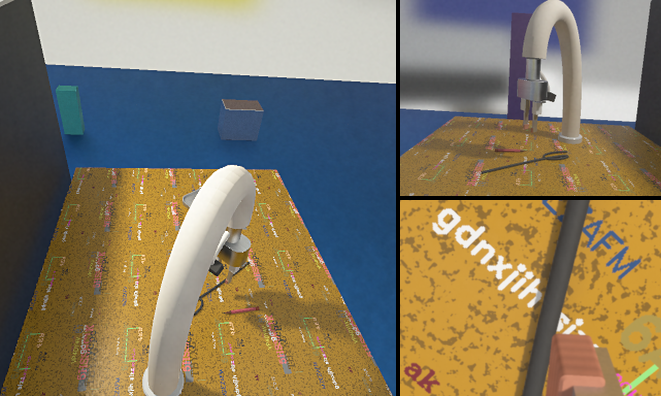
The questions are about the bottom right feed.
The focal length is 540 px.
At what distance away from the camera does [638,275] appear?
0.611 feet

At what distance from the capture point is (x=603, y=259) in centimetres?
18.4

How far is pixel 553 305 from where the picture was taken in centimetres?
18.2

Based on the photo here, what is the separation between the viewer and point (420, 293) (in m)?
0.187

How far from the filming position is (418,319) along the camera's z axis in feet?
0.626

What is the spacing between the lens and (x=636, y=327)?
194 mm

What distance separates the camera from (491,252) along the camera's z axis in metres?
0.182

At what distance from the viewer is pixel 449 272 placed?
0.605 ft

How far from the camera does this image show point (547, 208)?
0.177 m
